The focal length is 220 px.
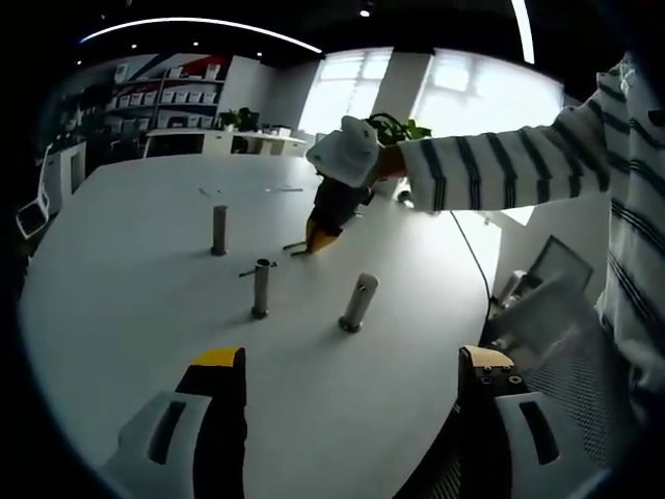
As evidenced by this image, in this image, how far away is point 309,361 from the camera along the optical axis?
179 mm

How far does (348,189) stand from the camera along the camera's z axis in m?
0.271

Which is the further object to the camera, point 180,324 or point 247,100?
point 247,100

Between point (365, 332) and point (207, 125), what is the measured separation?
575.8cm

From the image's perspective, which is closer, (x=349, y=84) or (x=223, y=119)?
(x=223, y=119)

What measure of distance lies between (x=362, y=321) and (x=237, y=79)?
19.369 ft

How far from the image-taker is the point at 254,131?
3120 mm

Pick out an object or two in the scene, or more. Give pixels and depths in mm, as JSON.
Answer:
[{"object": "striped sleeve", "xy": [499, 165], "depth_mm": 209}]

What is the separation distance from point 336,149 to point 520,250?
7.891ft

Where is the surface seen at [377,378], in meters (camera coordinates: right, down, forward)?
(0.030, 0.121, 0.181)

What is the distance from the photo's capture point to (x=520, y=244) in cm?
174.9

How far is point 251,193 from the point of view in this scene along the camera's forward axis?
49.1 centimetres

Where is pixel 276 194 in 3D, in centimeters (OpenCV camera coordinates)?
(-17.9, -14.8, 53.3)

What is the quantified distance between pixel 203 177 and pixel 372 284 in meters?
0.598

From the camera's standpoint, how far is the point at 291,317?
21.9cm

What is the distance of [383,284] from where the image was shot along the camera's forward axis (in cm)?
32.5

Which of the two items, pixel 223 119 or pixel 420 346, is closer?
pixel 420 346

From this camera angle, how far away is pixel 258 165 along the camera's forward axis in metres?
0.780
